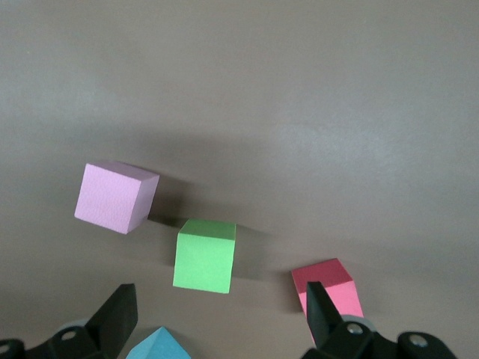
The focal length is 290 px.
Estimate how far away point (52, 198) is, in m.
0.367
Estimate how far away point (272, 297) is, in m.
0.366
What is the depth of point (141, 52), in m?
0.338
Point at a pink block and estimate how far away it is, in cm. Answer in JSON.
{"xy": [117, 191], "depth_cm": 29.6}
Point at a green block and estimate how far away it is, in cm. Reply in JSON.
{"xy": [205, 246], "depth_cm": 30.3}
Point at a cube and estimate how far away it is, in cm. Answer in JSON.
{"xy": [160, 345], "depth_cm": 35.6}
